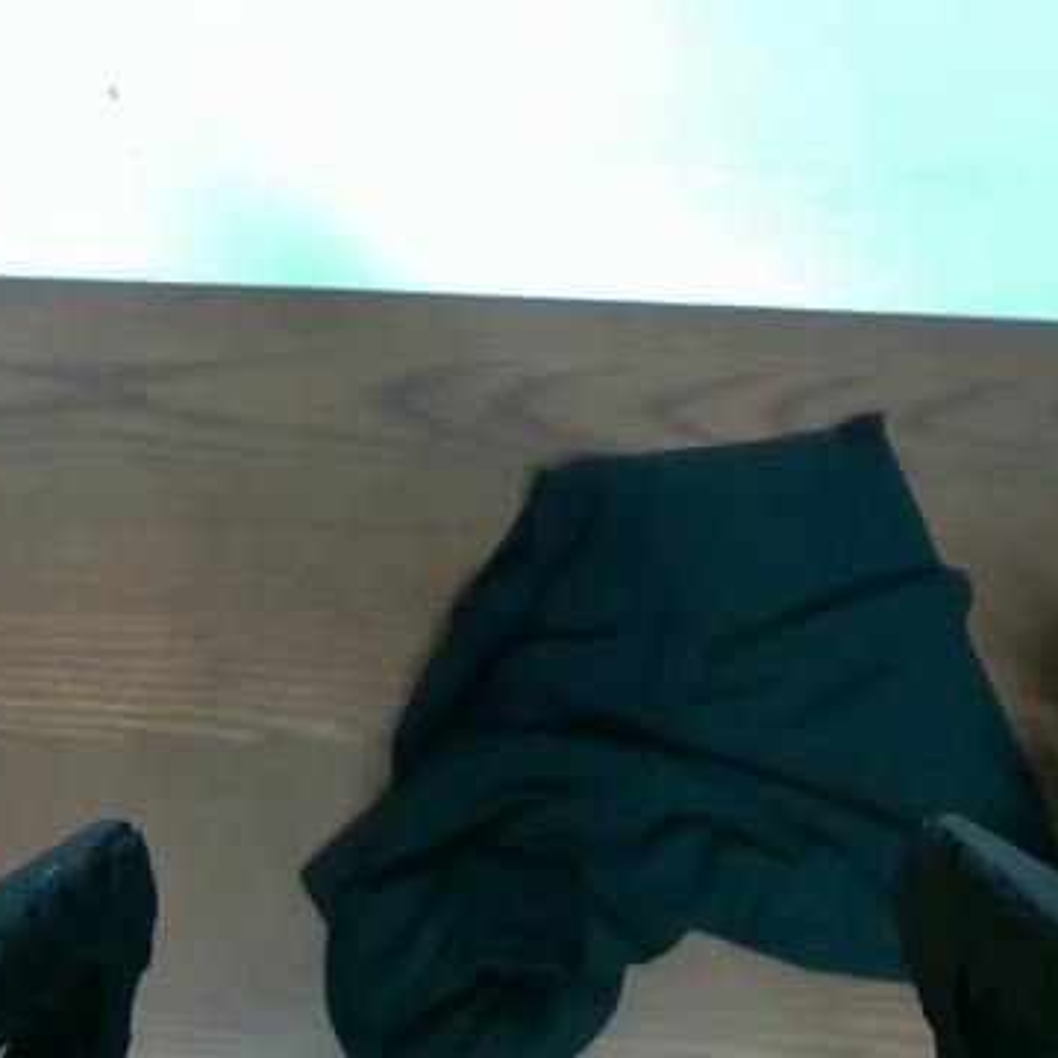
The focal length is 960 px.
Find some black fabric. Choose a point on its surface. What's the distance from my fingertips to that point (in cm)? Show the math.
Where the fingertips would meet: pixel (520, 867), depth ≈ 9.5 cm
Black fabric: pixel (703, 715), depth ≈ 58.9 cm
Ahead = object depth − fingertip depth = 58.9 − 9.5 = 49.4 cm
Right of the fingertips ≈ 10.8 cm
Down from the fingertips ≈ 8.1 cm
Total distance = √(ahead² + right² + down²) = √(49.4² + 10.8² + 8.1²) = 51.2 cm
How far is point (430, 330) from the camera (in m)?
0.735
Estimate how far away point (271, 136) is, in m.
0.618
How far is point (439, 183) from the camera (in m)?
0.656
